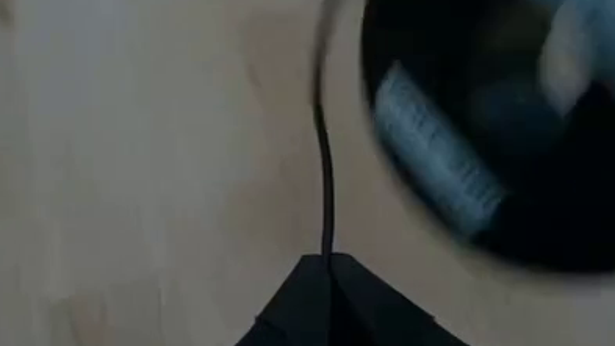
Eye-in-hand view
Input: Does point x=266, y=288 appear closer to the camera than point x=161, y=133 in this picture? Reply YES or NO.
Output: YES
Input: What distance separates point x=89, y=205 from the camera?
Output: 0.172 m
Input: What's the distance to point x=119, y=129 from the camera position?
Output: 0.185 m
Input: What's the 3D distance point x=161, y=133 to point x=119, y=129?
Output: 0.017 m
